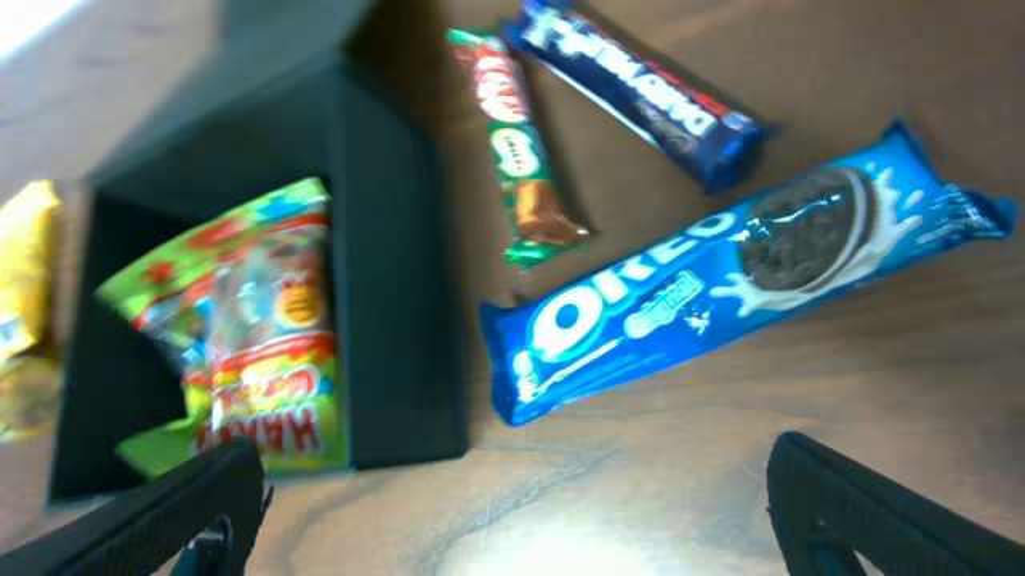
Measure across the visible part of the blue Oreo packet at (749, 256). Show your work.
Physical size ≈ 16.5 cm
Opposite edges: (491, 357), (944, 182)
Apparent size = √((944 − 491)² + (357 − 182)²) = 486 px
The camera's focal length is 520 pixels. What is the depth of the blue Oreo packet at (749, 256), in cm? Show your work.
Distance = focal length × physical size ÷ apparent size = 520 × 16.5 ÷ 486 = 17.7 cm
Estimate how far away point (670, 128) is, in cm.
22.2
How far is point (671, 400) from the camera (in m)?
0.22
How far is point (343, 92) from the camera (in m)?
0.23
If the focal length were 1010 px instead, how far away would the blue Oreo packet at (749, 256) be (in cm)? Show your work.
Distance = focal length × physical size ÷ apparent size = 1010 × 16.5 ÷ 486 = 34.3 cm
